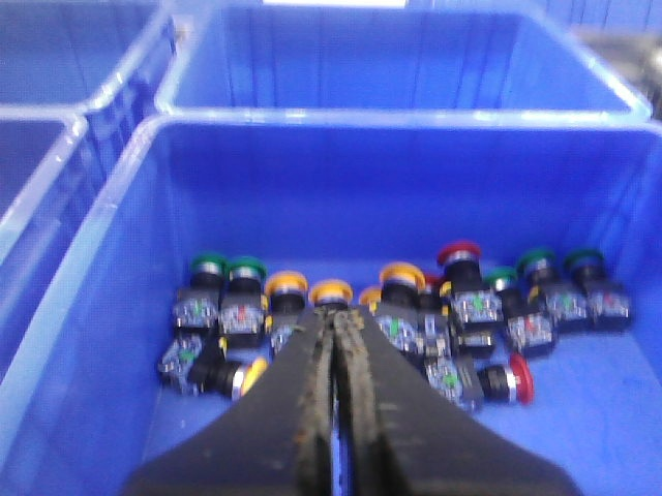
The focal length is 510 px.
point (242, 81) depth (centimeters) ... 71.1
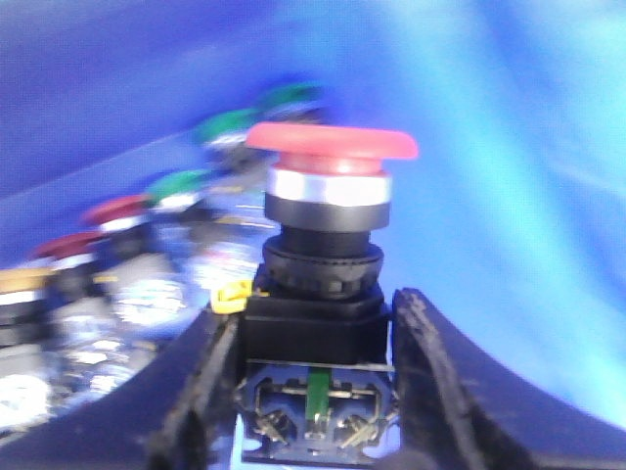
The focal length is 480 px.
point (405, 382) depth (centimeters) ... 9.7
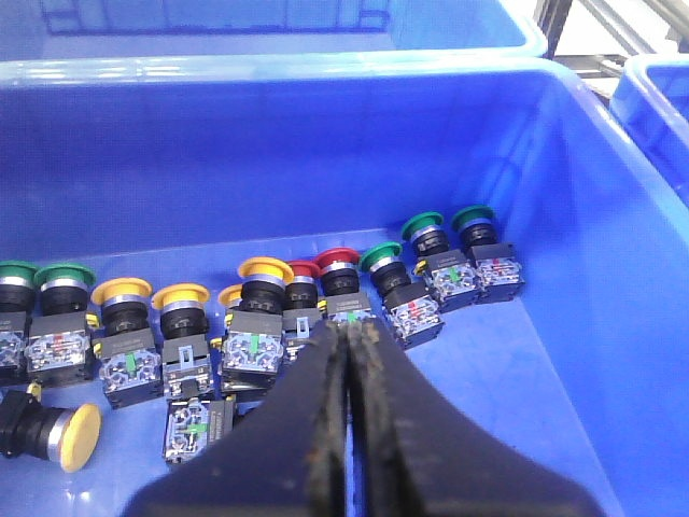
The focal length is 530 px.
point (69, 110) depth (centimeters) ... 30.7
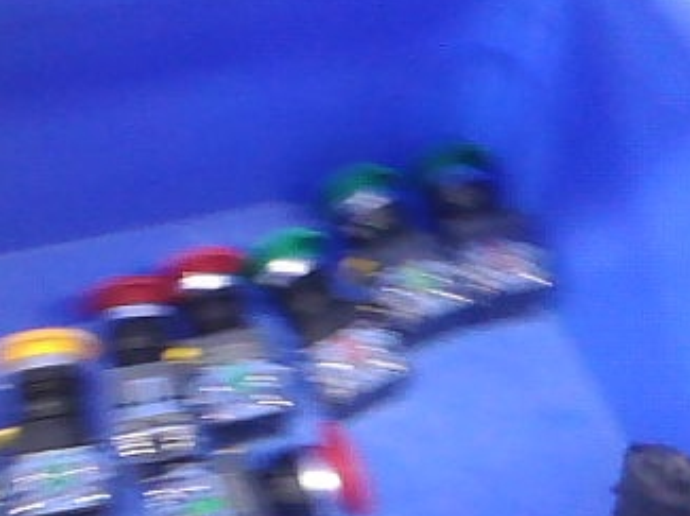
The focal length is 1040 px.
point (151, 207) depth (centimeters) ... 45.3
